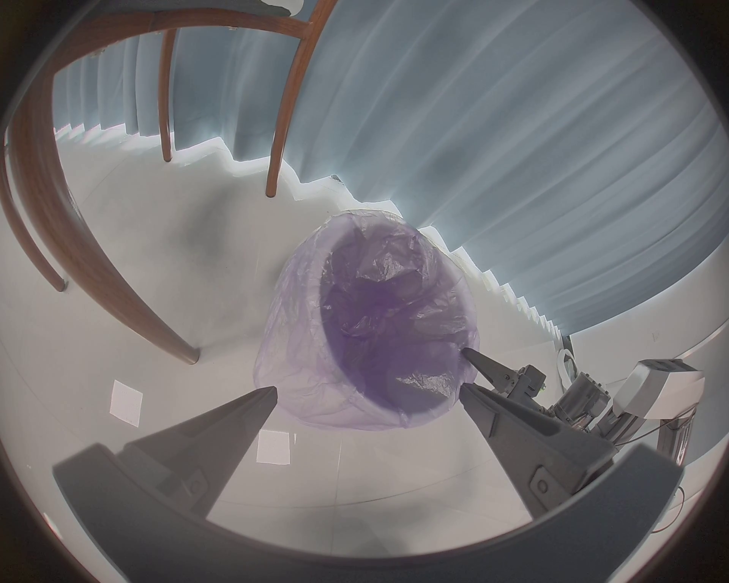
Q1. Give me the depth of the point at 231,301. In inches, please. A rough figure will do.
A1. 13 in

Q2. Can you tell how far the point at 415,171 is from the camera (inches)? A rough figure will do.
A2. 21 in

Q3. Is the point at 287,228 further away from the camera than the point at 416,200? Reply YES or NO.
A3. NO

